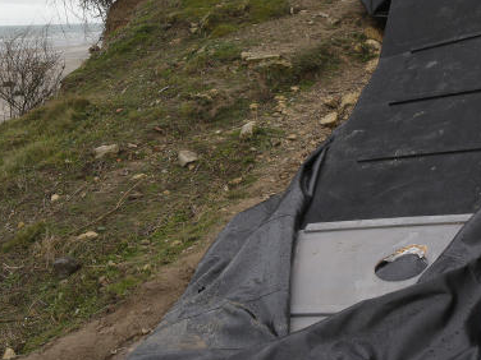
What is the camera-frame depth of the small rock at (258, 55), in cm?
592.6
